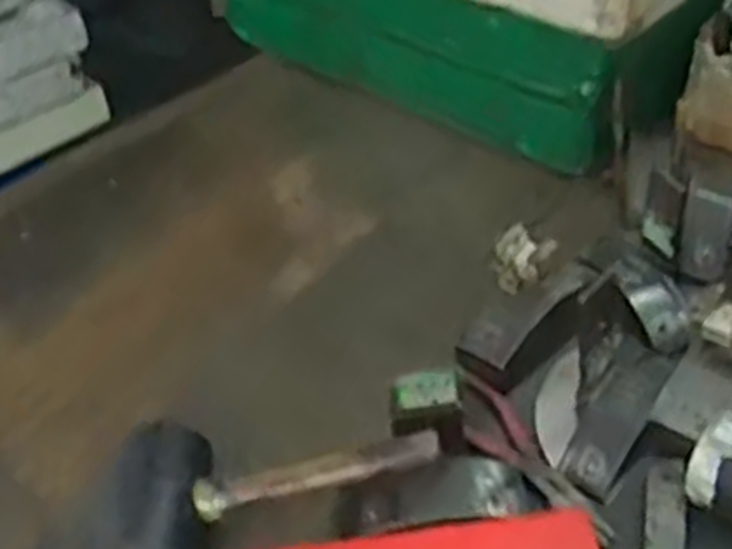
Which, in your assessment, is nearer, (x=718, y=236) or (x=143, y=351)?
(x=143, y=351)

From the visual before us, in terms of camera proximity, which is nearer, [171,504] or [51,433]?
[171,504]

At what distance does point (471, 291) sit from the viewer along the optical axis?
882mm

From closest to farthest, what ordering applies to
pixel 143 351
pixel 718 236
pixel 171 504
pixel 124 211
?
pixel 171 504 → pixel 143 351 → pixel 718 236 → pixel 124 211

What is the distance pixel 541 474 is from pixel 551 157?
440 millimetres

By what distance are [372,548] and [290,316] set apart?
20.1 centimetres

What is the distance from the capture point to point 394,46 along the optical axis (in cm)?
117.0

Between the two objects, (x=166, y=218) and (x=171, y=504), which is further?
(x=166, y=218)

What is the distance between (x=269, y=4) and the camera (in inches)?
49.18

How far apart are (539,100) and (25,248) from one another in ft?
1.776

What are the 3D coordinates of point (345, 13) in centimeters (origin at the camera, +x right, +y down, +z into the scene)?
(-2.2, -28.7, 118.4)

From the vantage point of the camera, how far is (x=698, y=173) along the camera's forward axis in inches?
42.11

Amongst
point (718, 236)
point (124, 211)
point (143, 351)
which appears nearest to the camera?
point (143, 351)

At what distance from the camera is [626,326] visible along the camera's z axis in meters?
0.887

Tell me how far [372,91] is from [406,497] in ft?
2.109

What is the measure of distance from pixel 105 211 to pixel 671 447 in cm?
64.1

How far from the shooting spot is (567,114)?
1073mm

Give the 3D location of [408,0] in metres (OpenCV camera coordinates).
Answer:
(0.045, -0.284, 1.120)

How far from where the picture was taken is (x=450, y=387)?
2.336ft

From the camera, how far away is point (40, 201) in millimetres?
1103

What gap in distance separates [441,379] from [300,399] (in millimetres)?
153

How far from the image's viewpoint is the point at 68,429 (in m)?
0.839

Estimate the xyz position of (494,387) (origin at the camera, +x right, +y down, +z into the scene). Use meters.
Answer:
(0.101, 0.089, 0.838)
